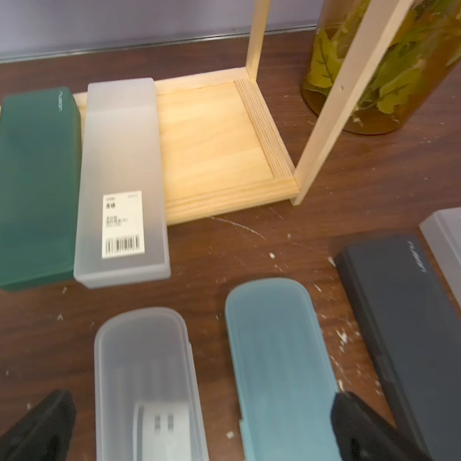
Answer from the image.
1. Determine whether the barcode label is narrower than 20 millimeters.
no
2. I want to know how far the dark green pencil case is from the camera.
222 millimeters
3. Tell me how far into the scene the barcode label sits, measured from the camera.
208 millimeters
4. What's the as-the-crow-flies distance from the barcode label @ (123, 224) to the dark green pencil case @ (30, 187)?
91 millimeters
